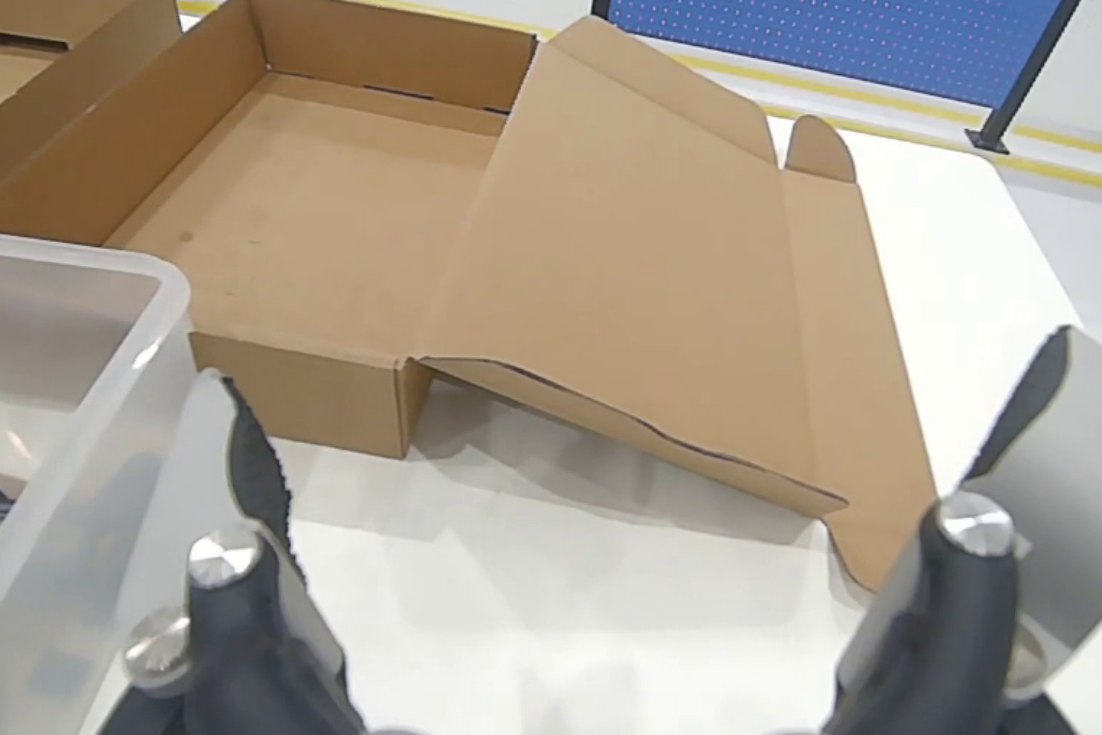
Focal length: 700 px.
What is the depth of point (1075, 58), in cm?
227.0
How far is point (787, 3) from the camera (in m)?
2.294
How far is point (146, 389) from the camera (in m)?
0.224
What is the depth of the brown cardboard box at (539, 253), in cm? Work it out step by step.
Real span ≈ 47.9 cm
Endpoints: (62, 133), (896, 344)
Apparent span = √((896 − 62)² + (344 − 133)²) = 860 px
Distance = focal length × real span ÷ apparent span = 700 × 47.9 ÷ 860 = 39.0 cm
